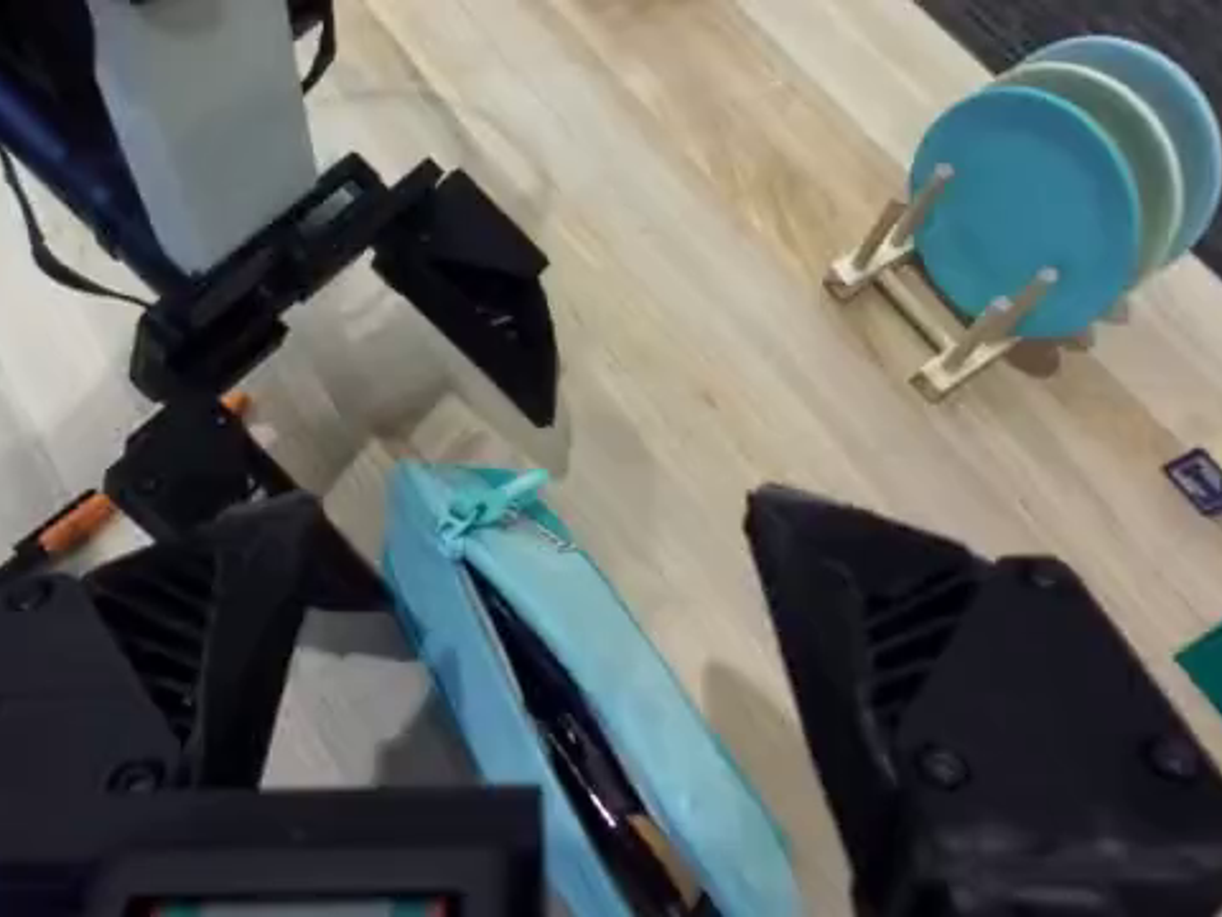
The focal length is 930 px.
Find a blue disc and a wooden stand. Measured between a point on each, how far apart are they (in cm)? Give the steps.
Blue disc: pixel (1034, 212), depth ~ 40.4 cm
Wooden stand: pixel (971, 347), depth ~ 42.5 cm
Gap in the image plane ~ 5.9 cm
Depth gap = 42.5 - 40.4 = 2.1 cm
Total distance = sqrt(gap in the image plane**2 + depth gap**2) = sqrt(5.9**2 + 2.1**2) = 6.3 cm
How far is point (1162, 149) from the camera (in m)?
0.364
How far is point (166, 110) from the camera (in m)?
0.253
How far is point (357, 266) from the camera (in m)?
0.488
